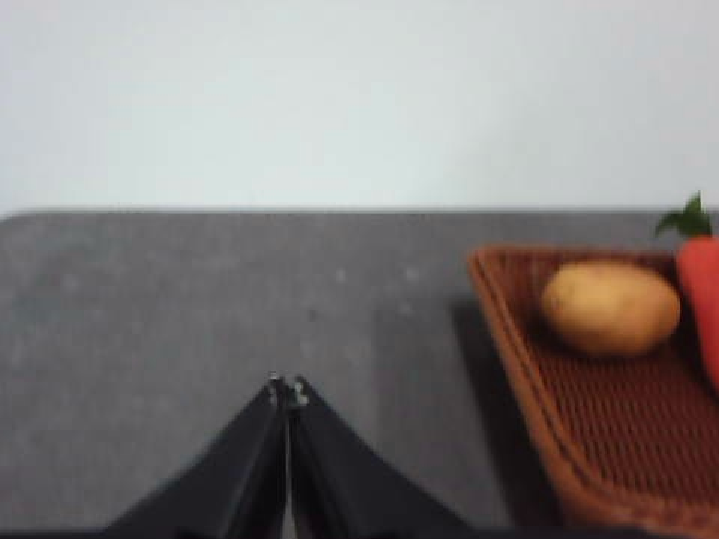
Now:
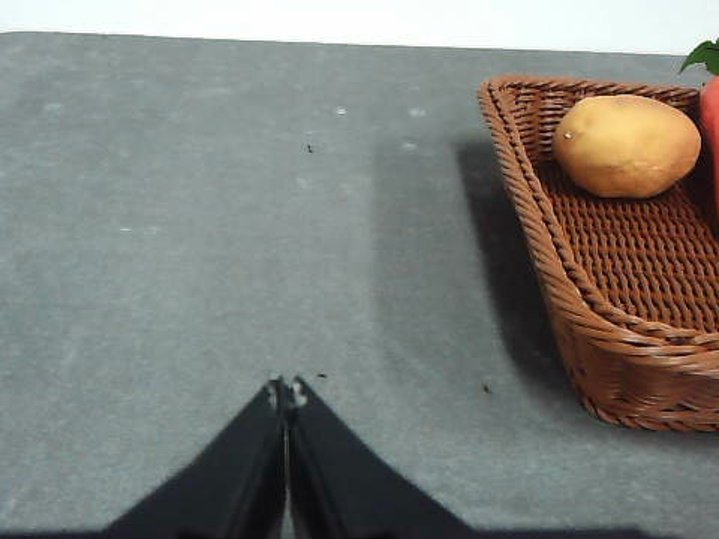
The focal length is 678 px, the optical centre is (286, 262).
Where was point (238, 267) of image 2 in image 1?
hidden
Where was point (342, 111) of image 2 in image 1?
[342, 276]
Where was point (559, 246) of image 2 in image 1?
[548, 414]
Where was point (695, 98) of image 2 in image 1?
[671, 262]
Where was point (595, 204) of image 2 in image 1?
[584, 366]
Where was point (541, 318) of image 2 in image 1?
[544, 484]
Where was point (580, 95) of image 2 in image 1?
[562, 263]
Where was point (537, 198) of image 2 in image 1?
[526, 366]
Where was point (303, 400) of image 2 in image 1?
on the gripper
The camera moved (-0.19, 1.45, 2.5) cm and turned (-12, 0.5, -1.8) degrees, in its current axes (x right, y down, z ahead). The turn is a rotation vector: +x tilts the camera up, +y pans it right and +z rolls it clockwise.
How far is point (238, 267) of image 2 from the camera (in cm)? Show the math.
Same point in image 1: hidden, so can't triangulate
Depth ~ 36.9 cm
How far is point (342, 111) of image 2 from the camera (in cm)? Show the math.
Same point in image 1: (342, 276)
Lens distortion: small
Corrected for the turn = (342, 276) rotated by (12, -0.5, 1.8) degrees = (339, 134)
Disparity in y = 134 - 111 = 23 px
Pixels from centre = 134 - 262 = -128 px
Depth = (focal length * move down - pixels from centre * move ahead) / disparity = (678 * 1.45 - (-128) * 2.5) / 23 = (983.1 - (-320)) / 23 = 1303.1 / 23 = 56.7 cm
